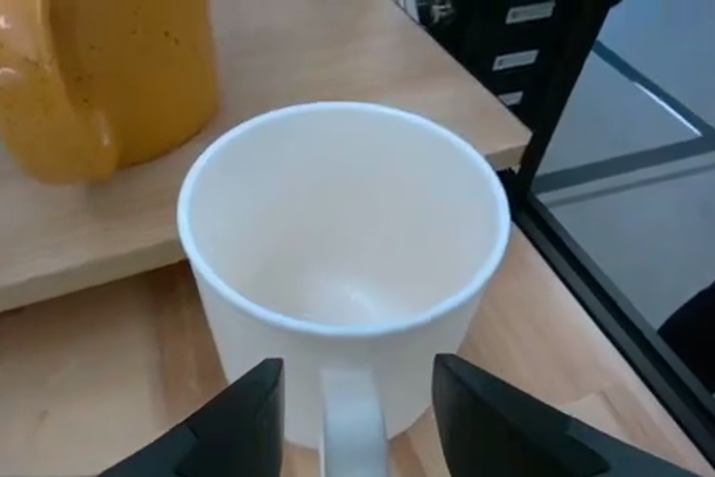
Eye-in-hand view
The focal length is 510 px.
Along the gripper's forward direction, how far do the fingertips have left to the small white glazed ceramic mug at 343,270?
7.7 centimeters.
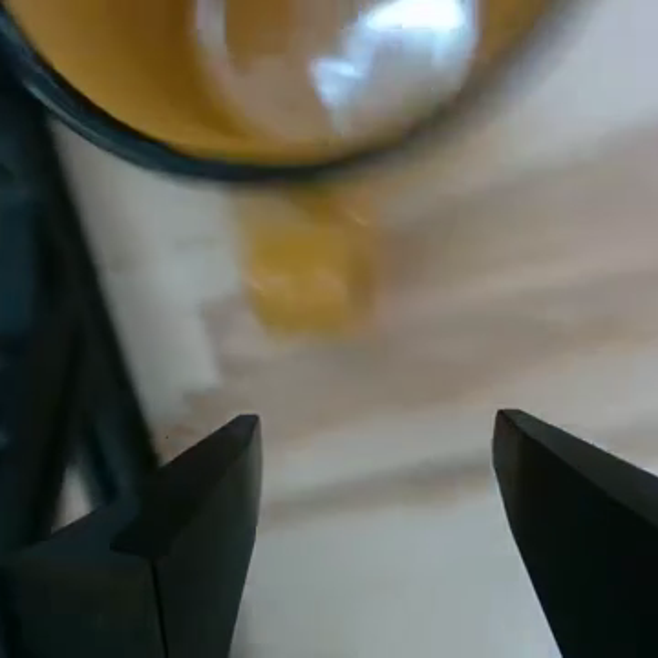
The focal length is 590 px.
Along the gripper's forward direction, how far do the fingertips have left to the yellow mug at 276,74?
10.5 centimeters.
